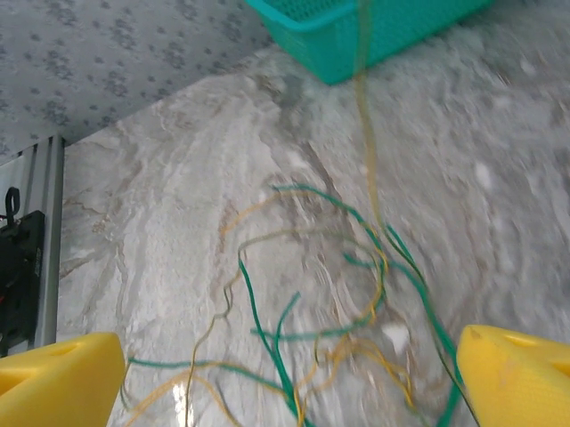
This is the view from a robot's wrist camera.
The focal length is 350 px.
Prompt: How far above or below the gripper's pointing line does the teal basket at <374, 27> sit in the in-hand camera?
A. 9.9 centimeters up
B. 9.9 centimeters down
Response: A. 9.9 centimeters up

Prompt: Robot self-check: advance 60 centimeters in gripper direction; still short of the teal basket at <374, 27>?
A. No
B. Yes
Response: A. No

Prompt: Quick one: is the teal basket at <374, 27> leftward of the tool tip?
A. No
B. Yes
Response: A. No

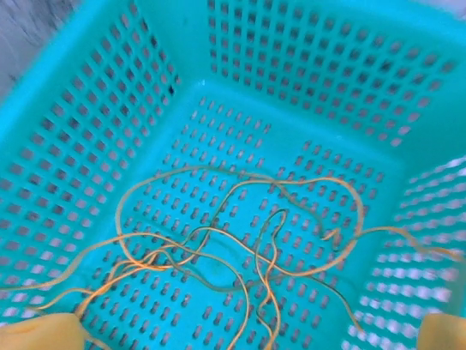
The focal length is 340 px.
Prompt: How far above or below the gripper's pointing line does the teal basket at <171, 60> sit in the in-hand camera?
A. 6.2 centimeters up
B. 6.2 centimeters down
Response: A. 6.2 centimeters up

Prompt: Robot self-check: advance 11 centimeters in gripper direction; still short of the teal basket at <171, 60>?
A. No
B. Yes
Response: B. Yes

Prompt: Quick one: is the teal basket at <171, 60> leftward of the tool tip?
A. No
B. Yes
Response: B. Yes

